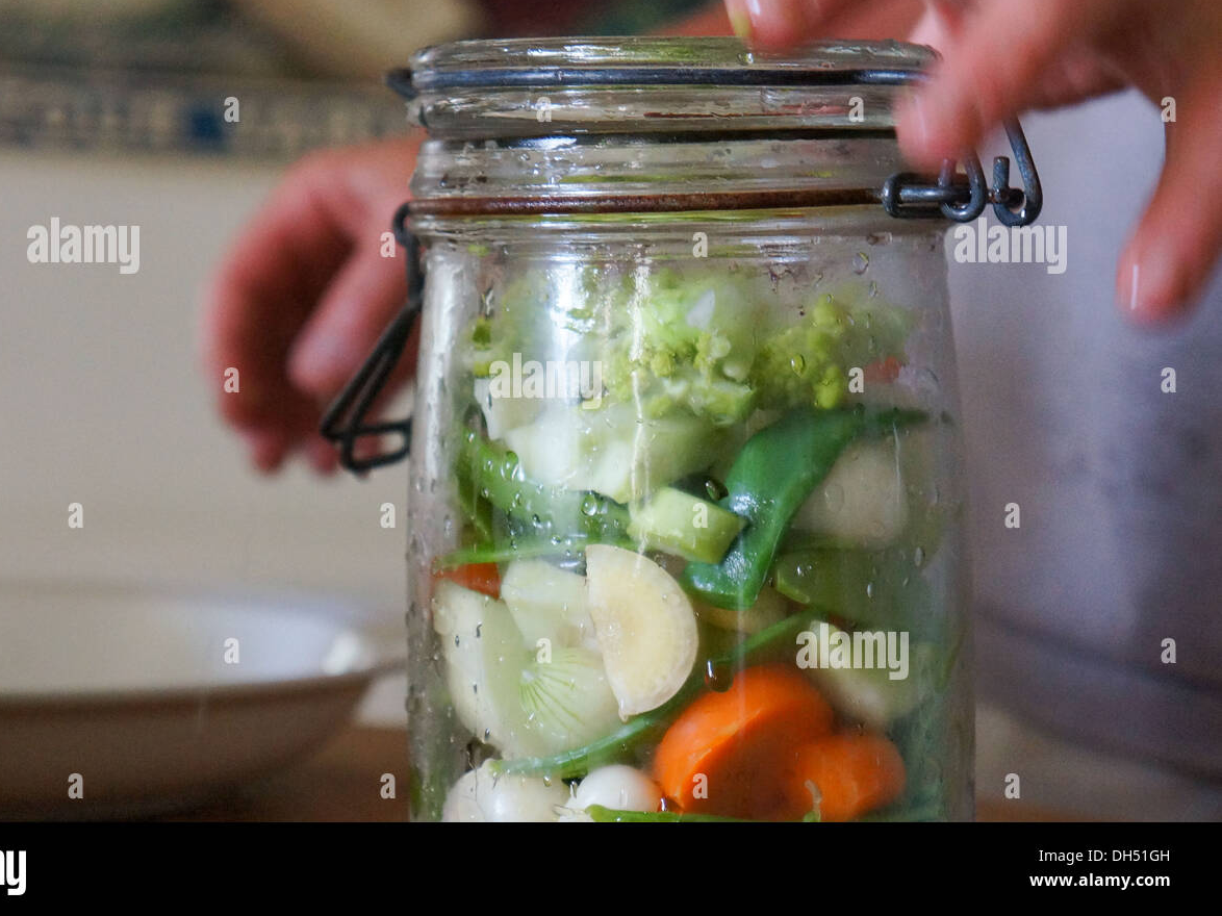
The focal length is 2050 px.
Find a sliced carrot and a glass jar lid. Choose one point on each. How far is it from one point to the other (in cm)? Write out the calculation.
Sliced carrot: pixel (740, 743), depth ≈ 38.8 cm
Glass jar lid: pixel (658, 85), depth ≈ 39.5 cm
Offset in the image plane ≈ 12.7 cm
Depth offset = 39.5 - 38.8 = 0.7 cm
Straight-line distance = √(offset in the image plane² + depth offset²) = √(12.7² + 0.7²) = 12.7 cm
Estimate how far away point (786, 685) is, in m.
0.393
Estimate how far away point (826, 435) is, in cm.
39.7
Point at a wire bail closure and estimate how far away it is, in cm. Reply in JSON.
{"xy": [893, 199], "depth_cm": 39.6}
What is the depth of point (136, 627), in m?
0.593
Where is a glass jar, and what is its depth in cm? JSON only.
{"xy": [684, 438], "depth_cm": 39.2}
